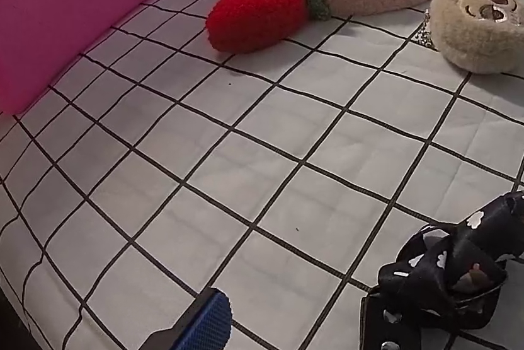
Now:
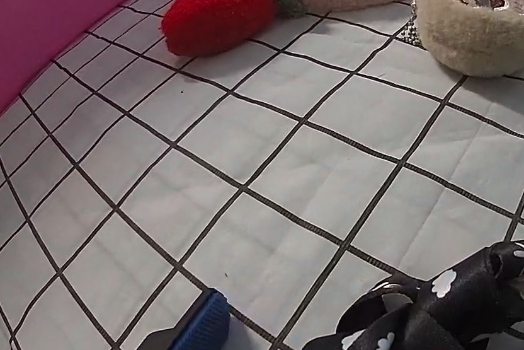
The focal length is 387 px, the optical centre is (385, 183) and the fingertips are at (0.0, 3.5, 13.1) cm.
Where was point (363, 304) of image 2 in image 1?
[414, 241]
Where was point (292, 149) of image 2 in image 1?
[340, 132]
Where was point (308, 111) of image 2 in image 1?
[348, 101]
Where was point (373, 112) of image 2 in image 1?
[401, 102]
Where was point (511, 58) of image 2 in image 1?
[508, 60]
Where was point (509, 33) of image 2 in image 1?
[507, 40]
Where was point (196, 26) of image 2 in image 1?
[242, 27]
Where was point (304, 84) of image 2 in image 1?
[340, 78]
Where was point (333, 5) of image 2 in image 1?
[355, 11]
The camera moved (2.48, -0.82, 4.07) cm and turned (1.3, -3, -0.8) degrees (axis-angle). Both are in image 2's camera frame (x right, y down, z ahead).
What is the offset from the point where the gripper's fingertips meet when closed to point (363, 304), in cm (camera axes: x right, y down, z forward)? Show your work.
Same point in image 1: (414, 241)
Lens distortion: small
Corrected for the turn = (414, 241) rotated by (-1.3, 3, 0.8) degrees = (434, 251)
Disparity in x = 434 - 363 = 71 px
Pixels from centre = 434 - 385 = 49 px
Depth = (focal length * move right - pixels from centre * move ahead) / disparity = (387 * 2.48 - 49 * 4.07) / 71 = (959.76 - 199.43) / 71 = 760.33 / 71 = 10.7 cm
Right of the camera: about -0.6 cm
Down from the camera: about 3.5 cm
From the fingertips = (right, down, depth) - fingertips = (-0.6, 3.5, 10.7) - (0.0, 3.5, 13.1) = (-0.6, 0.0, -2.4) cm
Between the fingers? yes
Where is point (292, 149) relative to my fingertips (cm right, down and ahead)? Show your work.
Same point in image 1: (340, 132)
Lens distortion: small
Corrected for the turn = (340, 132) rotated by (-1.3, 3, 0.8) degrees = (361, 141)
Disparity in x = 361 - 292 = 69 px
Pixels from centre = 361 - 385 = -24 px
Depth = (focal length * move right - pixels from centre * move ahead) / disparity = (387 * 2.48 - (-24) * 4.07) / 69 = (959.76 - (-97.68)) / 69 = 1057.44 / 69 = 15.3 cm
Right of the camera = (x - centre x) * depth / focal length = (292 - 385) * 15.3 / 387 = -3.7 cm
Down from the camera = (y - centre y) * depth / focal length = (149 - 183) * 15.3 / 387 = -1.3 cm
From the fingertips = (right, down, depth) - fingertips = (-3.7, -1.3, 15.3) - (0.0, 3.5, 13.1) = (-3.7, -4.8, 2.2) cm
Between the fingers? no
